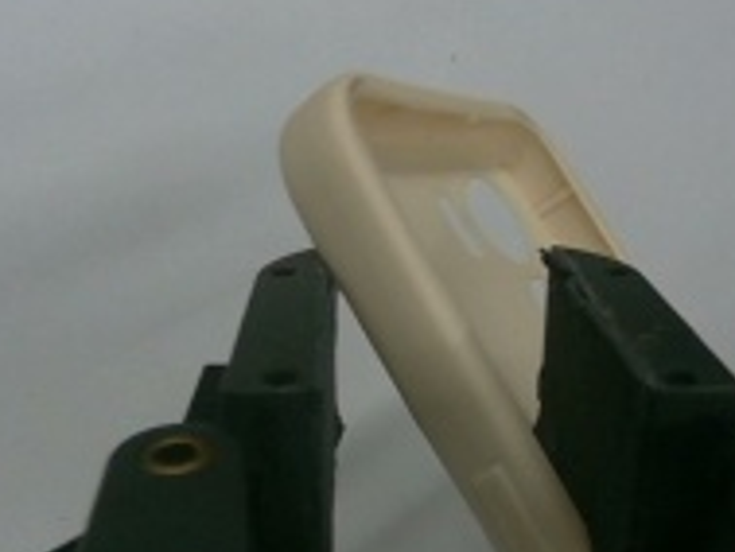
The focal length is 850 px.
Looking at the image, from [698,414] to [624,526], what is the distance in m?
0.013

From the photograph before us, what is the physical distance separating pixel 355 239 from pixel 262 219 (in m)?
0.148

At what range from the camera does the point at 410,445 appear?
0.726ft

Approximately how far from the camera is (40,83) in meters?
0.241

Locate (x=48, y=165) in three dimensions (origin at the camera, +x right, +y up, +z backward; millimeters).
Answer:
(-87, 30, -229)

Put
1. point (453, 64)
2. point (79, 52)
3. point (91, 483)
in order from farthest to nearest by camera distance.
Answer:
point (453, 64) → point (79, 52) → point (91, 483)

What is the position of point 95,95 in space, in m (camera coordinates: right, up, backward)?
(-0.079, 0.053, -0.244)

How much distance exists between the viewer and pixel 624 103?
0.991 feet

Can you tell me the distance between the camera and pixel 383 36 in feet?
0.940

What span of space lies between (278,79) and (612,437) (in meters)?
0.206

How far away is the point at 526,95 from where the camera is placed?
0.957ft

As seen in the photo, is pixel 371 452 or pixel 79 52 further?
pixel 79 52

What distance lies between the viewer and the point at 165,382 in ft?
0.689

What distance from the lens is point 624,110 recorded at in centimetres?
30.1

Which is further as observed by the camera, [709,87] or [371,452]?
[709,87]

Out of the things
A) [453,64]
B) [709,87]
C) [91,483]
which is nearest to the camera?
[91,483]

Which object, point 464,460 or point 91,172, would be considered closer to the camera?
point 464,460

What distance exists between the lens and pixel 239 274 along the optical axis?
0.230 metres

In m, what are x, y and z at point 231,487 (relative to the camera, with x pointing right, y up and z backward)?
(-0.011, -0.017, -0.067)

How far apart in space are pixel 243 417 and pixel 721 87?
298 mm

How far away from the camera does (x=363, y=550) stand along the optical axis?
205mm

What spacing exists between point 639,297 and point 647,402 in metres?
0.020
